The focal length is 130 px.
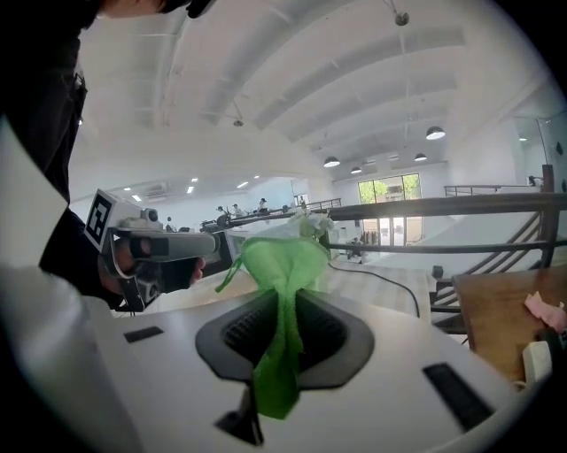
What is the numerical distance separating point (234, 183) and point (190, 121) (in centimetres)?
245.9

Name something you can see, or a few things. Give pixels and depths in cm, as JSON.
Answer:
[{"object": "cloth", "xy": [283, 261], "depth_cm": 11.3}]

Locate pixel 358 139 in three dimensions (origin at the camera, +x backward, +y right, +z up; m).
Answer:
(-3.938, 2.596, 3.068)

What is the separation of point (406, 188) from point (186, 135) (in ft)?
25.064

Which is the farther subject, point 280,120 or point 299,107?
point 280,120

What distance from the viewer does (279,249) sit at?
0.117 metres

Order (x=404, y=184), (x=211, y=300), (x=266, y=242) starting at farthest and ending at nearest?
1. (x=404, y=184)
2. (x=211, y=300)
3. (x=266, y=242)

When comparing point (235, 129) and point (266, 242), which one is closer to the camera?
point (266, 242)

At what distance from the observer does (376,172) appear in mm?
4898

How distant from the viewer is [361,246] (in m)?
0.672

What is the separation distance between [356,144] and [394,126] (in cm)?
152.7

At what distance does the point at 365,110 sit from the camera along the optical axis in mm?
2640

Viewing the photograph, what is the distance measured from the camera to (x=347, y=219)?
26.94 inches

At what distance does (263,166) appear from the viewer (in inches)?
141.30

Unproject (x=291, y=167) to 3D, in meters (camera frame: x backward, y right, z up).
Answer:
(-4.233, 0.220, 1.921)

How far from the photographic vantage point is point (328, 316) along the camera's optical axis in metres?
0.067

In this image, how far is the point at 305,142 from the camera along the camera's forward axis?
4241 millimetres

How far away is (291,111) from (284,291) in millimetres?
4047
